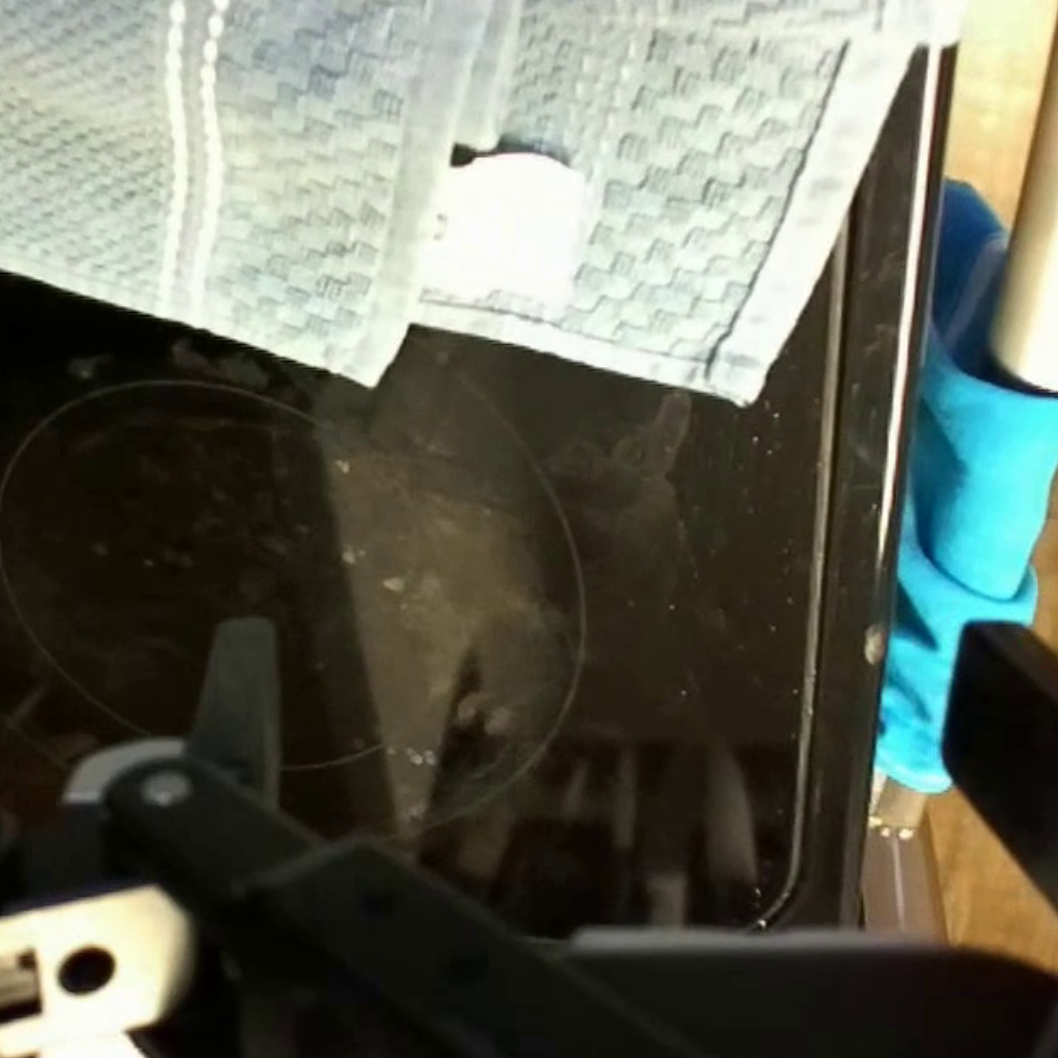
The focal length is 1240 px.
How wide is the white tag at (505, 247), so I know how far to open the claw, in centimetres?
Around 3.5 centimetres, I'd say.
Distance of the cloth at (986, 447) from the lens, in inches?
The camera is 15.0 inches from the cloth at (986, 447).
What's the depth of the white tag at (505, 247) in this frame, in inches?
Depth: 11.8 inches.
